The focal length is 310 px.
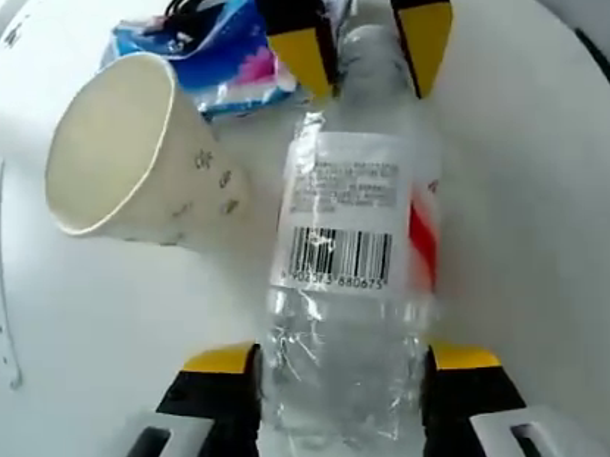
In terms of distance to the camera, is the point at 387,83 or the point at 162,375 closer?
the point at 387,83

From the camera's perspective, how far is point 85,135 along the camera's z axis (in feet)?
0.34

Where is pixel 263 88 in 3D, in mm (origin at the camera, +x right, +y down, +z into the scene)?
(-21, -69, 142)

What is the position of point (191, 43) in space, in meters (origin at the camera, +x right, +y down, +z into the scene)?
(-0.070, -0.109, 0.153)

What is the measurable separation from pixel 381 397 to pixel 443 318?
0.06 metres

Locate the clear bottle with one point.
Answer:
(344, 291)

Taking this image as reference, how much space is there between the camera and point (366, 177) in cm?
8.8

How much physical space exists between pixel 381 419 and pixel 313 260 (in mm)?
55

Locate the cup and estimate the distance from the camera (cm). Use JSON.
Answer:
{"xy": [133, 171], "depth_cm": 12.6}

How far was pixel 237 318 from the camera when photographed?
0.475 feet

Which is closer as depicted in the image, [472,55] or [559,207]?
[559,207]

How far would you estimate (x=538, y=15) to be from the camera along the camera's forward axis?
138 millimetres

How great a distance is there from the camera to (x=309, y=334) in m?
0.09

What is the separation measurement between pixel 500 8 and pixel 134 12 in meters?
0.36

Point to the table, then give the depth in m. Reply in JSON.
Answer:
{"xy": [537, 219], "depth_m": 0.119}

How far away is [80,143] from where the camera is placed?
102 mm

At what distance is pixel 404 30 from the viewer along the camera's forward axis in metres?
0.10

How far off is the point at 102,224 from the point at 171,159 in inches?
1.10

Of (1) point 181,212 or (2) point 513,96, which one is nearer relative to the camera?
(1) point 181,212

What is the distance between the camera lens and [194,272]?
155mm
